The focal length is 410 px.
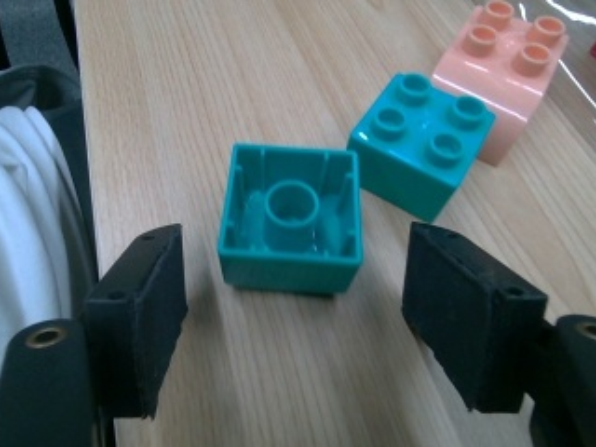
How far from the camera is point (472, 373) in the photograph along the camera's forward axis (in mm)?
70

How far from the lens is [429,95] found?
0.391 feet

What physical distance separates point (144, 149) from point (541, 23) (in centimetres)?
13.4

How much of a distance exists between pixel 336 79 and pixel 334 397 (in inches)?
4.29

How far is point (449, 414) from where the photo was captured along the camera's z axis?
0.097m

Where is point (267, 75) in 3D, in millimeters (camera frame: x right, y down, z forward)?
(-12, -55, 149)

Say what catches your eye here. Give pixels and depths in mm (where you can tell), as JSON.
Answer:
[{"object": "upturned teal brick", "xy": [291, 218]}, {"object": "pink brick", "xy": [511, 56], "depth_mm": 132}]

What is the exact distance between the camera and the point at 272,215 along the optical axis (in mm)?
94

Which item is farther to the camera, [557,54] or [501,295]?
[557,54]

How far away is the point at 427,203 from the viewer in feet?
0.383

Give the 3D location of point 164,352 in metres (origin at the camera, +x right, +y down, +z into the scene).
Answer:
(-0.025, 0.024, 0.073)

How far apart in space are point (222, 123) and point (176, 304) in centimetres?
7.5

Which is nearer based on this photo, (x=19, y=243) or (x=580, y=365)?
(x=580, y=365)

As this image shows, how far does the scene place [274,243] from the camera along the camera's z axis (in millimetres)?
98

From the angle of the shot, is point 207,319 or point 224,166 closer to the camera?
point 207,319

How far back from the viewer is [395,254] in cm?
11.7

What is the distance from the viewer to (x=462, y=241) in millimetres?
83

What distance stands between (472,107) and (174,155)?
90mm
